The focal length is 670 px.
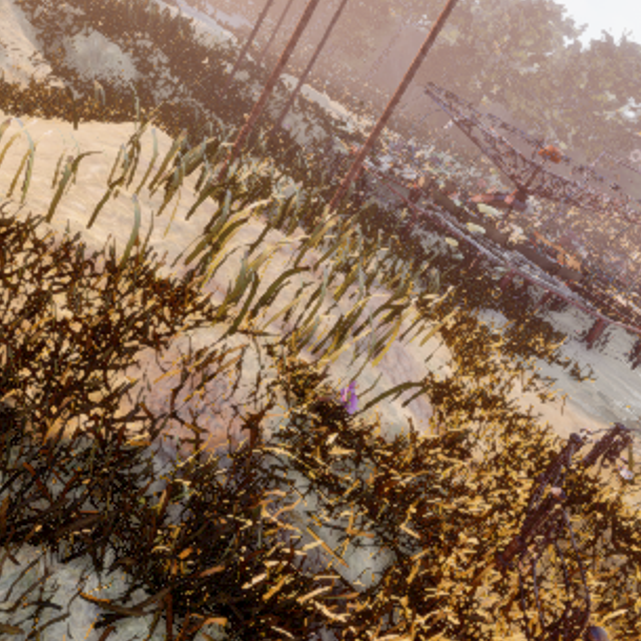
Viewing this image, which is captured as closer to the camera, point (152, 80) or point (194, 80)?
point (152, 80)

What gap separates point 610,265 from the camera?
42.7 m

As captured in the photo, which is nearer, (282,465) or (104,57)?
(282,465)

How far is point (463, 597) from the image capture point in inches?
270

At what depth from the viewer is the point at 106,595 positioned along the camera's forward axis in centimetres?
402

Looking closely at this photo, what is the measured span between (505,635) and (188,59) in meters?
19.4

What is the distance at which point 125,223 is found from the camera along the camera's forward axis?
8.37 meters

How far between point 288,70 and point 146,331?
35485 mm

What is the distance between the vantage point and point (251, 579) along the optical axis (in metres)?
4.92

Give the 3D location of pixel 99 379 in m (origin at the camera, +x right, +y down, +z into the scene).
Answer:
(-1.74, 0.43, 5.25)

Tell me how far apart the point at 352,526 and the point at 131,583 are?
2799 millimetres

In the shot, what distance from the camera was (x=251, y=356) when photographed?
674 centimetres

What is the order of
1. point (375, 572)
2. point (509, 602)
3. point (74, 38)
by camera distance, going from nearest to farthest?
point (375, 572) → point (509, 602) → point (74, 38)

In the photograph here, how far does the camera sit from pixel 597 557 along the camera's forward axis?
9233 mm

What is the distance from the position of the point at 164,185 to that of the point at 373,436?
481 centimetres

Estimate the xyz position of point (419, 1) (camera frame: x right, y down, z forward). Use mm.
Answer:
(11439, -37503, 75135)

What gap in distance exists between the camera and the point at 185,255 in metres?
8.86

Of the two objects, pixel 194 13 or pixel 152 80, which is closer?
pixel 152 80

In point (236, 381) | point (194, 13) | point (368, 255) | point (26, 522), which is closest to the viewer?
point (26, 522)

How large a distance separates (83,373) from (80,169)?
4756 millimetres

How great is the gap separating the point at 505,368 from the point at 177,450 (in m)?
8.64

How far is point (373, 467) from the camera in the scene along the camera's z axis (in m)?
8.02

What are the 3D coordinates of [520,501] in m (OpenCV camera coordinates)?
(2.65, 2.35, 9.69)
